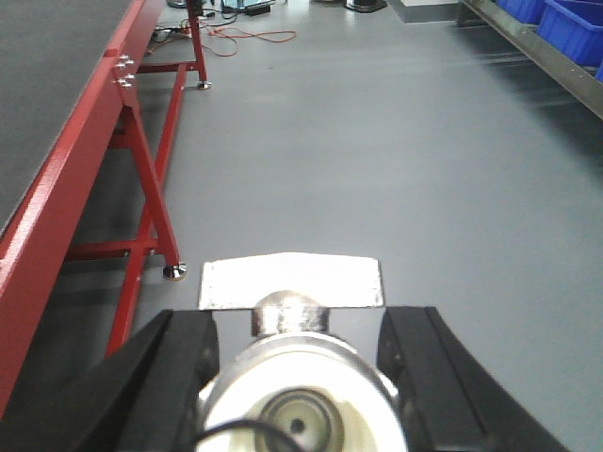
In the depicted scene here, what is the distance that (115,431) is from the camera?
0.082m

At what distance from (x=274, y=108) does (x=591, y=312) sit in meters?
1.482

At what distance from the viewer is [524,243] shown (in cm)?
159.1

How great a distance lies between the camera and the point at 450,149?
6.444ft

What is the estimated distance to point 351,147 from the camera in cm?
198.2

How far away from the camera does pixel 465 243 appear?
1.594 meters

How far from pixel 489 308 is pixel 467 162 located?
70.2 centimetres

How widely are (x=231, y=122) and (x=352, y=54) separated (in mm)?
892

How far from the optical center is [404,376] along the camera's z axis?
9.5 centimetres

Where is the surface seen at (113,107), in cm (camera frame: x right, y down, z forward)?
(-36.9, -20.3, 97.8)

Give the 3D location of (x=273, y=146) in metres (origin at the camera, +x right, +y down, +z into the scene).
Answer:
(-0.070, -0.250, 1.989)

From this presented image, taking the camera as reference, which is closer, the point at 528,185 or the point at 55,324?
the point at 55,324

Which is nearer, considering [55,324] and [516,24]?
[55,324]

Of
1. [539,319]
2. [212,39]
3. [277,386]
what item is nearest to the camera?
[277,386]

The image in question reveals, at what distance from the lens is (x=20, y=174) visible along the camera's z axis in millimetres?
697

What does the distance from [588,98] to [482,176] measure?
465 mm

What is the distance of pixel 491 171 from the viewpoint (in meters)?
1.855
